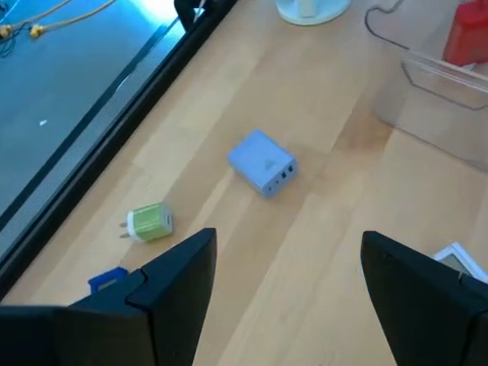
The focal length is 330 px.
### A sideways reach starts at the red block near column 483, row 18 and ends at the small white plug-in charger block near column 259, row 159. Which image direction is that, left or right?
left

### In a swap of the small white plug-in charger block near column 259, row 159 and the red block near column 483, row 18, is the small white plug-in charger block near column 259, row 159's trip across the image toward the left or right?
right

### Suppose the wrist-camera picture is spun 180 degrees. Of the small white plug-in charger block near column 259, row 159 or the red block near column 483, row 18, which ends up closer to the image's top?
the small white plug-in charger block

